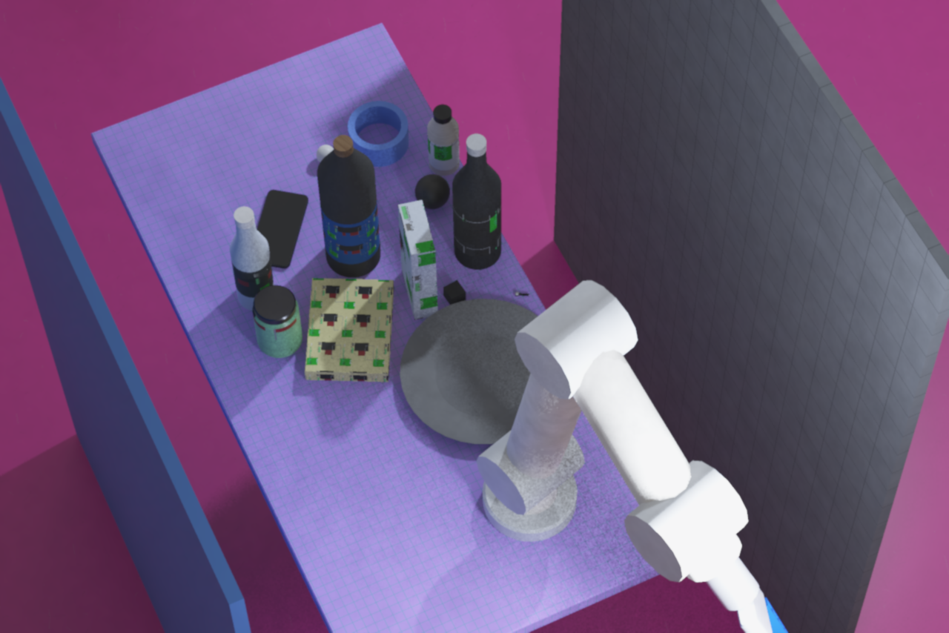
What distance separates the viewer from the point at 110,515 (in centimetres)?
484.0

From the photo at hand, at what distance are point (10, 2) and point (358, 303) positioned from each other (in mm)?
1856

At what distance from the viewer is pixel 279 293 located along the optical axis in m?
3.865

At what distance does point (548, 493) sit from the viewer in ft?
12.078

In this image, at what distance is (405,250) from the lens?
3888mm

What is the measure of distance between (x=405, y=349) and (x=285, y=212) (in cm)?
32.8

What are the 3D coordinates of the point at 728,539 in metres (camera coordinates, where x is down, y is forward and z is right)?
(0.287, 3.239, 0.326)

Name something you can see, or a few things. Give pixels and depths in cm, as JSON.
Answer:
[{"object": "block", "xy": [454, 293], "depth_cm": 396.6}, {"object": "box", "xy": [418, 259], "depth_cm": 382.2}]

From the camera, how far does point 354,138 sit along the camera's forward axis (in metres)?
4.092

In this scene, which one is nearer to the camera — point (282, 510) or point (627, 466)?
point (627, 466)

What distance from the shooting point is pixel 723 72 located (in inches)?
151.57

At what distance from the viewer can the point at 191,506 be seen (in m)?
3.249

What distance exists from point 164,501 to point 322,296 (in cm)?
57.4

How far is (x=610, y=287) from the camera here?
4.894m

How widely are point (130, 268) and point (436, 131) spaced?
4.242ft

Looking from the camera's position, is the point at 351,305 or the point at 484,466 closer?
the point at 484,466

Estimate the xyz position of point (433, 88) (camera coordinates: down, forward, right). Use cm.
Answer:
(-48.4, 535.2, -8.7)

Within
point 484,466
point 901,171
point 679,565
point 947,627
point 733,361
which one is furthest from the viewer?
point 901,171
